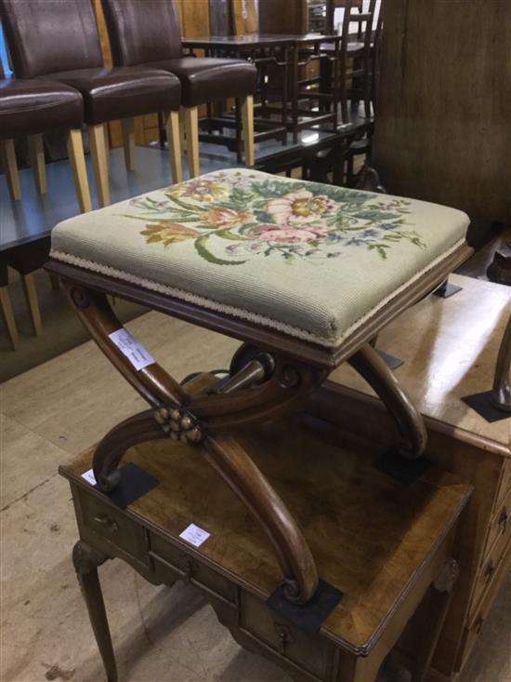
Need depth of the carved ball cluster ornament near [178, 424] from the camera. Answer: Roughly 4 feet
Please report the distance between the lens and the scrolled wooden leg near [211, 430]. Answer: Roughly 4 feet
In the real world, how long is the chair seat cushion near [267, 250]? Answer: Roughly 2 feet
Can you estimate how far the chair seat cushion near [267, 250] is from the carved ball cluster ornament near [178, 424]? Answer: Roughly 1 foot
